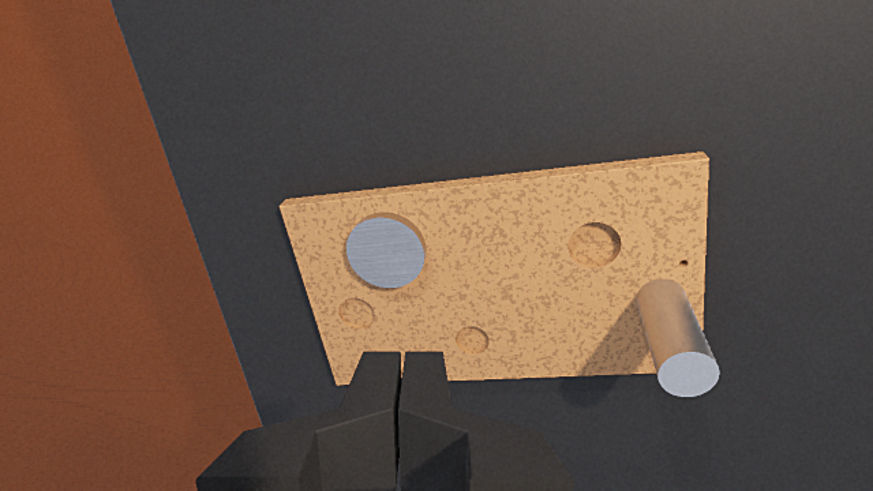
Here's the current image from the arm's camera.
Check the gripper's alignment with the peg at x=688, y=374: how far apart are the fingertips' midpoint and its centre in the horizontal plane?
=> 4.7 inches
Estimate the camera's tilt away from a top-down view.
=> 29 deg
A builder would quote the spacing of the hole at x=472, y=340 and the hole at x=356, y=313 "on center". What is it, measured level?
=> 2.7 inches
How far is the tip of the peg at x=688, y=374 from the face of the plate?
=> 2.4 inches
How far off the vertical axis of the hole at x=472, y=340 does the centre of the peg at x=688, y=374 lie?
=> 4.1 inches
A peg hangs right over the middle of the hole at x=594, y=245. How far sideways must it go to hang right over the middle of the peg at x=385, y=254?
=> 4.2 inches
